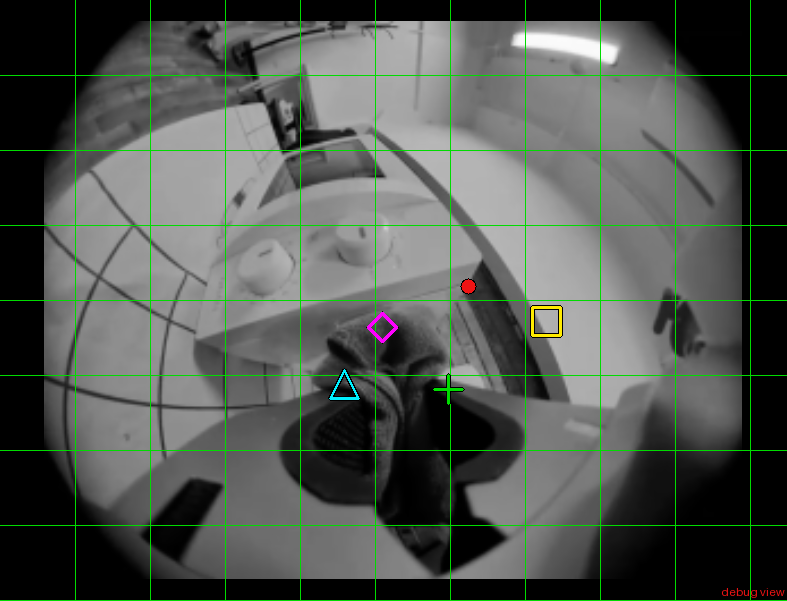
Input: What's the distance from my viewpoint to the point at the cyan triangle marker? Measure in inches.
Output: 2.4
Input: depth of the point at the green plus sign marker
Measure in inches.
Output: 2.4
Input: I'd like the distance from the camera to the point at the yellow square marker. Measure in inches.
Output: 18.1
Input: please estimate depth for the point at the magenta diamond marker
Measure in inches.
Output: 2.8
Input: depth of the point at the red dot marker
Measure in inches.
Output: 26.8
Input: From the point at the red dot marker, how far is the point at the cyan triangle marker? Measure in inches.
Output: 28.1
